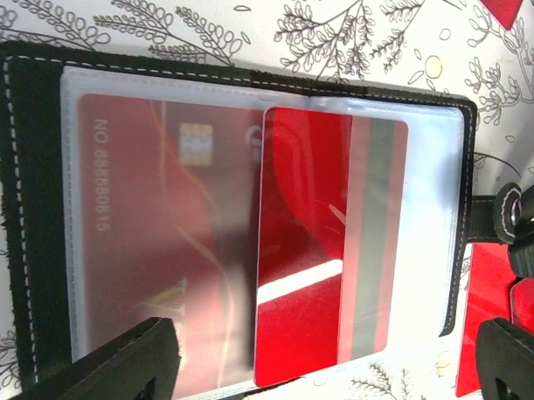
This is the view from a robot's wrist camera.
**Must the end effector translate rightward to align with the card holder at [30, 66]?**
No.

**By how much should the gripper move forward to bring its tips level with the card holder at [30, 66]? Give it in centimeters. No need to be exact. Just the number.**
2

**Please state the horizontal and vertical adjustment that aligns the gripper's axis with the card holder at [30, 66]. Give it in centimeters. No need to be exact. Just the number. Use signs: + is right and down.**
-7, -6

